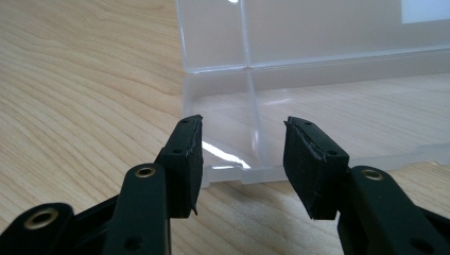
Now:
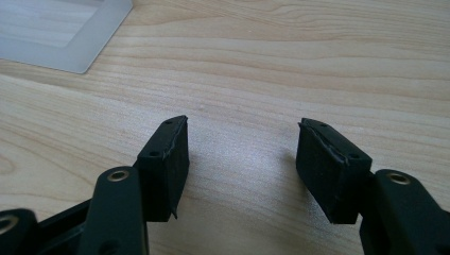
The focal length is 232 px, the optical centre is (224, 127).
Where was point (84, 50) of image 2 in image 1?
out of view
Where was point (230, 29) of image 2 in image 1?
out of view
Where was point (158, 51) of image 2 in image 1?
out of view
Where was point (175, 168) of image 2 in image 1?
on the gripper
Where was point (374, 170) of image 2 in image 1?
on the gripper
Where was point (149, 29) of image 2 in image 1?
out of view
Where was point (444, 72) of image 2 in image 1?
out of view
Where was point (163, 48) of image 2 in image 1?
out of view
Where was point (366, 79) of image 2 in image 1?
out of view
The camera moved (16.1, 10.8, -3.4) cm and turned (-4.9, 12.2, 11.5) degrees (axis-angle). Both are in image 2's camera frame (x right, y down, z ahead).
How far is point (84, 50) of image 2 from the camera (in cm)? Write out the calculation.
In image 1: out of view, so can't triangulate
Depth by eye ≈ 14.3 cm
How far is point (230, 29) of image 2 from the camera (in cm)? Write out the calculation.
In image 1: out of view, so can't triangulate
Depth by eye ≈ 15.5 cm
